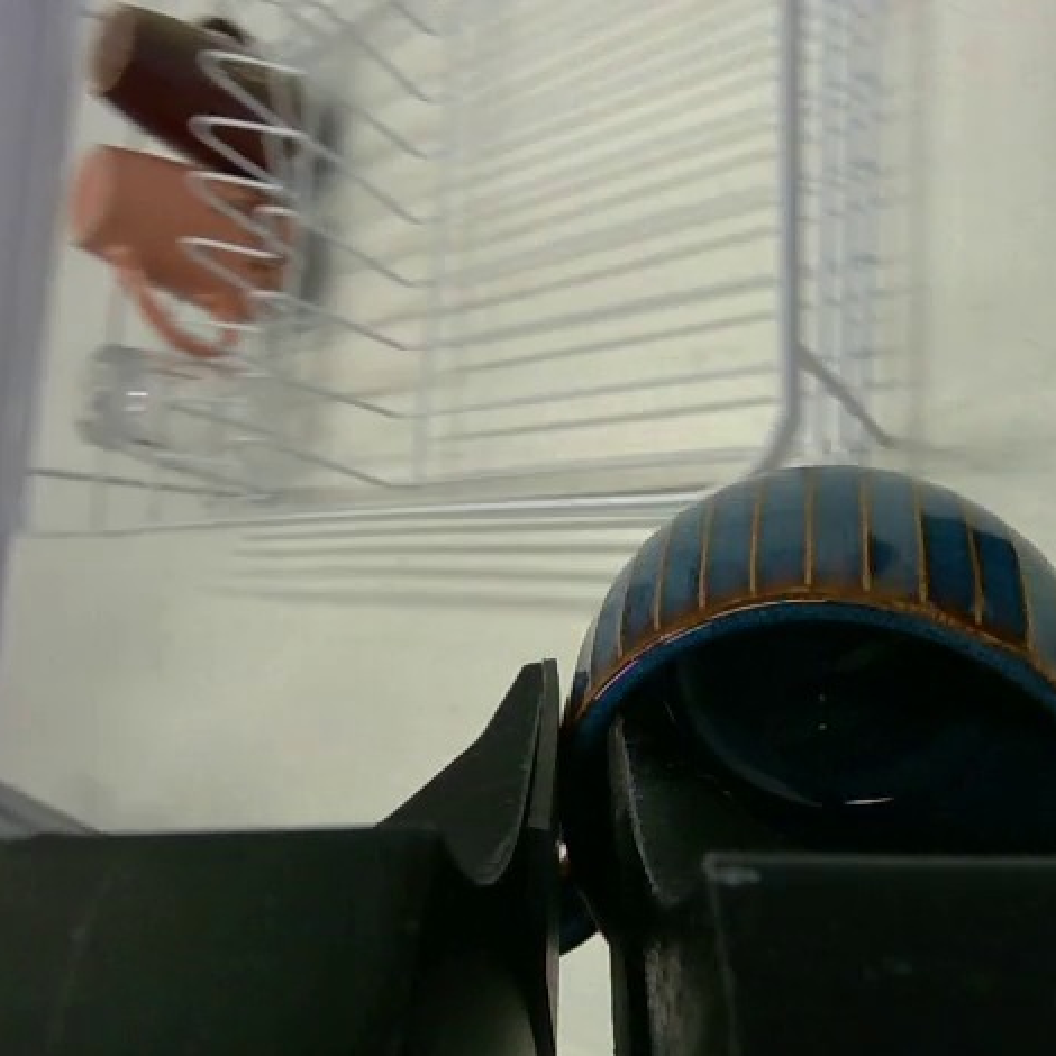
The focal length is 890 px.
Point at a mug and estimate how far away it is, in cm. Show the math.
Position in the image: (138, 214)
Edges: (123, 287), (233, 177)
Size in the image = √((233 − 123)² + (287 − 177)²) = 156 px
Actual size ≈ 7.3 cm
Distance = focal length × actual size / size in the image = 890 × 7.3 / 156 = 41.6 cm
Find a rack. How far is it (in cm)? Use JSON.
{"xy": [594, 281], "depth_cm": 35.7}
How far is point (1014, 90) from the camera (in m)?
0.264
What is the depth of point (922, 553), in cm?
10.4
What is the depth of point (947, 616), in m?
0.097
